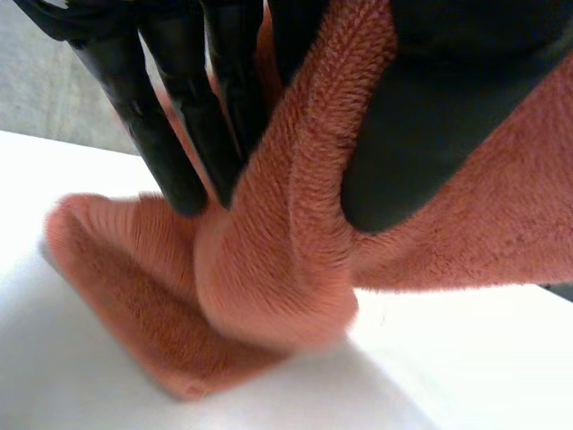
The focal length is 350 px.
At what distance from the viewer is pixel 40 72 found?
1.688 feet

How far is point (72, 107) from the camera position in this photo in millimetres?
551

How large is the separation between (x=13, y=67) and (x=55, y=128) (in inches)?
3.68

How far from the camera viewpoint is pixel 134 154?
2.054ft

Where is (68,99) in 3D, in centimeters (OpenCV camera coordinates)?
(-34.2, -18.5, 54.5)

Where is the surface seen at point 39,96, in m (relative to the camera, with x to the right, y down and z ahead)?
(-0.374, -0.184, 0.526)

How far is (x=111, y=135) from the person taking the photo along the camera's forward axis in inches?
23.44

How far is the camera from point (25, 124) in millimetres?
531

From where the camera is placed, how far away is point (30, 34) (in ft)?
1.616

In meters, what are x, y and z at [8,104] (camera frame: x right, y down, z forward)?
(-0.410, -0.167, 0.513)

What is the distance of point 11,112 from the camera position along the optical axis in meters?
0.517

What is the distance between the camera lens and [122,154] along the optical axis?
23.92 inches

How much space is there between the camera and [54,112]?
54.2 centimetres
